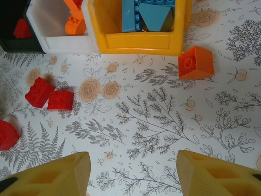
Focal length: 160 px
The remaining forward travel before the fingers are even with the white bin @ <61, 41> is 0.20 m.
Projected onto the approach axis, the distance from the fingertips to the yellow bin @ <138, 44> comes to 0.15 m.
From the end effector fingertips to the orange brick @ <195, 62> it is 0.14 m.
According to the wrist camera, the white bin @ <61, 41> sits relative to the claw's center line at 0.05 m up.
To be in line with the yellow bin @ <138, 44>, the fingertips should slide 0.01 m right.
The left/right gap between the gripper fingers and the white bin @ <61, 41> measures 0.11 m left.
